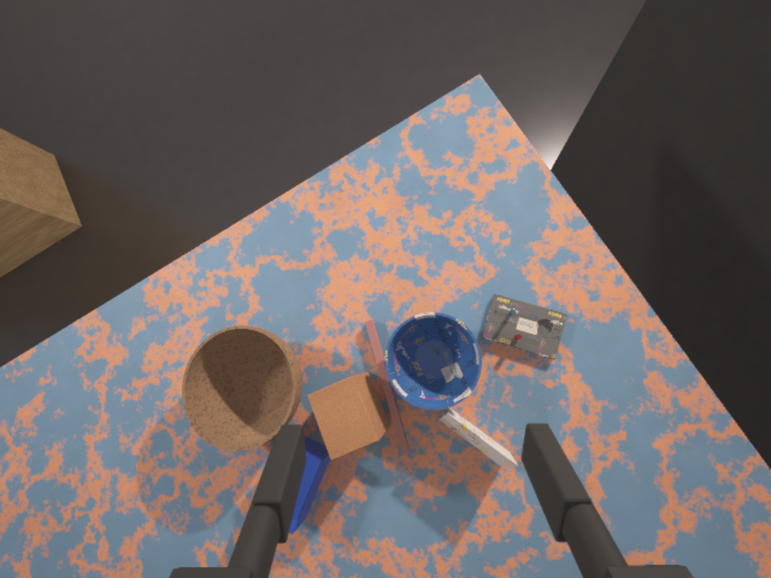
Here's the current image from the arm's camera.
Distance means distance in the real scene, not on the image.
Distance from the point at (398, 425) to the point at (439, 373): 2.8 in
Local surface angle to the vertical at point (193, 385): 6 deg
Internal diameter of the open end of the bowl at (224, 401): 4.8 in
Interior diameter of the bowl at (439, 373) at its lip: 3.6 in
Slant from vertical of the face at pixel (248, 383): 90 deg
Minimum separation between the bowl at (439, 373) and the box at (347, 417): 1.0 in
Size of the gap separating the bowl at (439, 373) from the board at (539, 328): 0.9 in
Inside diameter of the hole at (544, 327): 0.7 in
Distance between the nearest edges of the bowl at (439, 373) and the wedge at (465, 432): 0.2 in
